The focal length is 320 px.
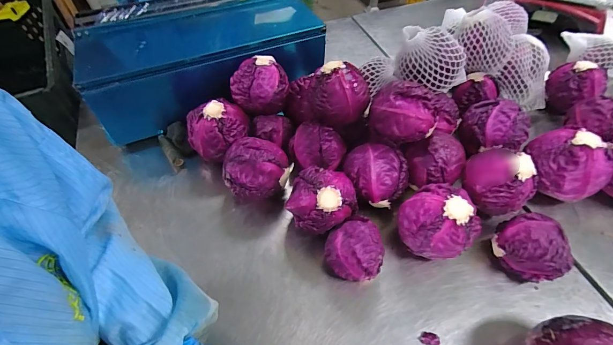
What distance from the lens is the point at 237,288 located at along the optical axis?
1.669 feet

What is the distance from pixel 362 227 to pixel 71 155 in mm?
376

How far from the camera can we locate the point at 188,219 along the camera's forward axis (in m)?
0.589

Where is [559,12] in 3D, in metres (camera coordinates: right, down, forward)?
(0.731, -0.463, 0.912)

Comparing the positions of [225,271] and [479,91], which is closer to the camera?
[225,271]

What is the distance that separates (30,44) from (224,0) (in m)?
0.899

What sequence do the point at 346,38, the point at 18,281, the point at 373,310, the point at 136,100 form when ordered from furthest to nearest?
the point at 346,38 → the point at 136,100 → the point at 373,310 → the point at 18,281

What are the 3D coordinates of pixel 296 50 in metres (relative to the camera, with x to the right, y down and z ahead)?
(-0.025, -0.287, 0.743)

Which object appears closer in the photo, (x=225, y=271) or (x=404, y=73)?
(x=225, y=271)

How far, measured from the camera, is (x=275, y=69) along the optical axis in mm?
623

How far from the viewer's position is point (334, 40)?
96.1cm

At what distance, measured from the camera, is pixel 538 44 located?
2.319 ft

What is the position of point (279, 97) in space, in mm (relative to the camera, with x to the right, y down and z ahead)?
(-53, -147, 623)

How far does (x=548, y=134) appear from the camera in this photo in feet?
1.908

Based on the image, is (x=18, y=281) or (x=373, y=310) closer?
(x=18, y=281)

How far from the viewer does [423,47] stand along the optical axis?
0.582 metres

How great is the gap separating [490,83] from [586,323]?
484mm

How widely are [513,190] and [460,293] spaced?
0.190m

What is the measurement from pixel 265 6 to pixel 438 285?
2.363 feet

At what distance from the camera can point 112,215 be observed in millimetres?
384

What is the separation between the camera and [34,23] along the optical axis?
1.093 m

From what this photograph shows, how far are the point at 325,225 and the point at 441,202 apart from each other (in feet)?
0.596

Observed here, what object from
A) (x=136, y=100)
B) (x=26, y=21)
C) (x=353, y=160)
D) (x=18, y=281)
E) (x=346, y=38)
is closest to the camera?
(x=18, y=281)
